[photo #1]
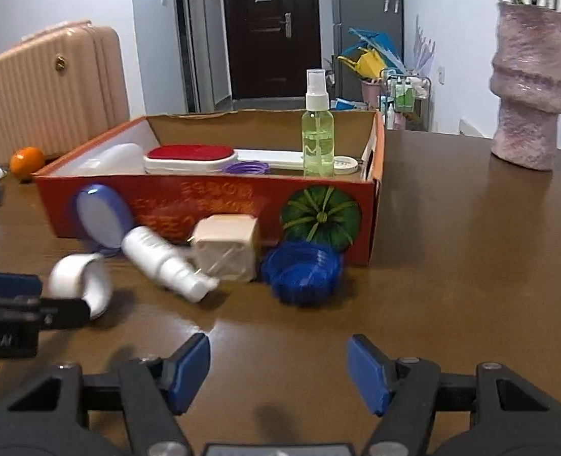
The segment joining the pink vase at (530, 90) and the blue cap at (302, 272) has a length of 0.42 metres.
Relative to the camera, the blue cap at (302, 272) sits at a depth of 0.25 metres.
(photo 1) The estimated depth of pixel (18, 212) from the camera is 0.43 metres.
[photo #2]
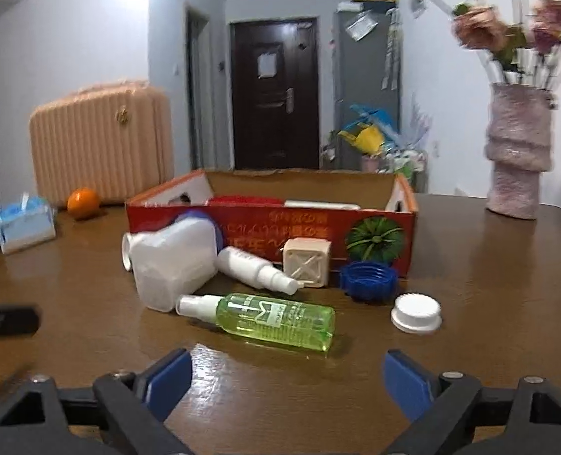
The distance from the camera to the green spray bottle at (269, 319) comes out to 0.26 metres.
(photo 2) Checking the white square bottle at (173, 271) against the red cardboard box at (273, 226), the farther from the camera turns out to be the red cardboard box.
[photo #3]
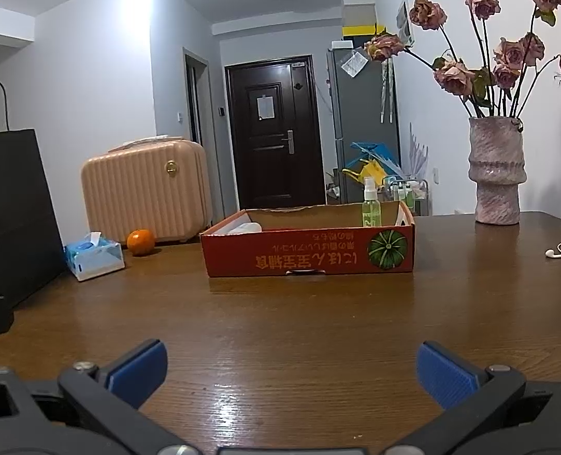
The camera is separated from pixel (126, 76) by 2.89 metres.
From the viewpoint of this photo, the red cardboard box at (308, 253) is 0.56 metres away.
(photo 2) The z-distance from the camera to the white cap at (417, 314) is 0.28 metres.
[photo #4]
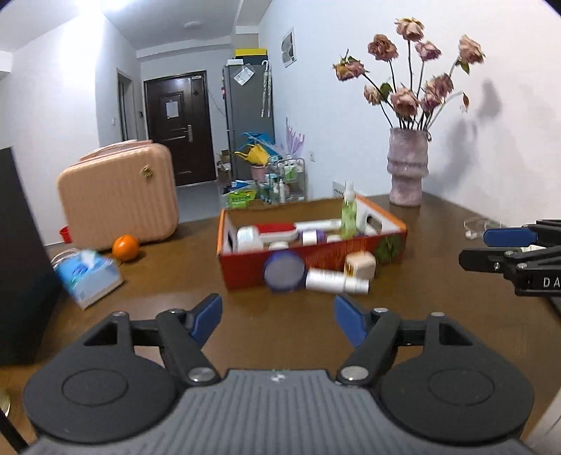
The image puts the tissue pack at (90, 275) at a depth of 0.37 metres.
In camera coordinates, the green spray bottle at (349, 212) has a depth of 0.53 metres.
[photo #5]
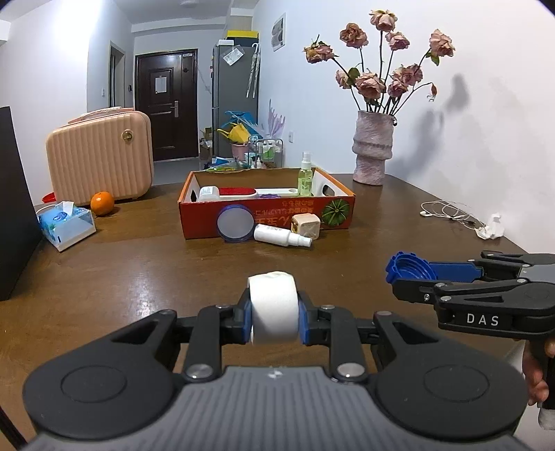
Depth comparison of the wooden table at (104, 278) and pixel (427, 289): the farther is the wooden table at (104, 278).
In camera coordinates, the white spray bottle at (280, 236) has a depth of 0.43 metres.
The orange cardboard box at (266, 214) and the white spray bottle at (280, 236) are 0.05 metres apart.
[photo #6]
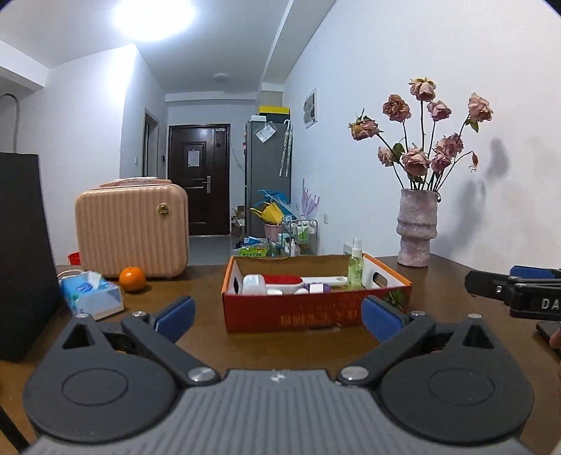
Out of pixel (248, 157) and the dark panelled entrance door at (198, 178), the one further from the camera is the dark panelled entrance door at (198, 178).
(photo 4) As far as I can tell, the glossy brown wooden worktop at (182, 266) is 0.50 metres from the camera.
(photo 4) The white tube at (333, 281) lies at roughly 0.38 metres from the camera.
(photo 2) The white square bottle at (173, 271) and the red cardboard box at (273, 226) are 0.12 metres apart.
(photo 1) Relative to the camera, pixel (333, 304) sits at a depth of 0.25 metres.
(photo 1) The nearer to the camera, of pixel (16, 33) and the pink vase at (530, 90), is the pink vase at (530, 90).
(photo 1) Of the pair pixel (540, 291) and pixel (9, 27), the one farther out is pixel (9, 27).
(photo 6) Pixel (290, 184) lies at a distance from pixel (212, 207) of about 2.10 metres.
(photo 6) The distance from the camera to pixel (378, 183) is 1.33 metres.
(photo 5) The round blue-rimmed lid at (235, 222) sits 0.43 metres from the camera.
